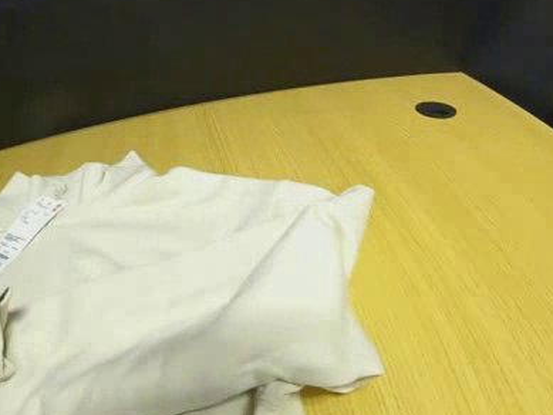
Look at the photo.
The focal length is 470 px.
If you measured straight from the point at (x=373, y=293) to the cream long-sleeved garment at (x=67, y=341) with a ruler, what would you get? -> Roughly 22.4 centimeters.
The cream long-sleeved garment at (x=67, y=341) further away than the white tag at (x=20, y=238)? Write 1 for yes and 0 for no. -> 0
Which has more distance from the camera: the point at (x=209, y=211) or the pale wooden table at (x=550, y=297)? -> The point at (x=209, y=211).
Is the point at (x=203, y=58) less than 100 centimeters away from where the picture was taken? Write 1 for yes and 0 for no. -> 1
